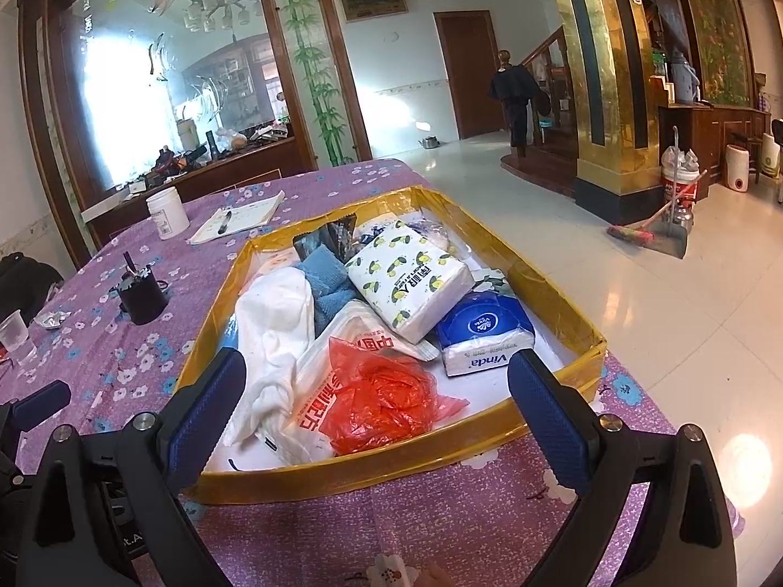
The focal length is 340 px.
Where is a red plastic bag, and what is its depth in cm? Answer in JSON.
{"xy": [388, 401], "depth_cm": 14.6}
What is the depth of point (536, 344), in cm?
18.2
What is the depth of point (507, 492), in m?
0.110
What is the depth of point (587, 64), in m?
1.485
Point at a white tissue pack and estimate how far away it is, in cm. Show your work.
Pixel: (409, 280)
Endpoints: (375, 310), (437, 247)
Span in pixels = √((437 − 375)² + (310 − 247)²) = 88 px
True span ≈ 5.4 cm
Distance = focal length × true span ÷ span in pixels = 340 × 5.4 ÷ 88 = 20.9 cm
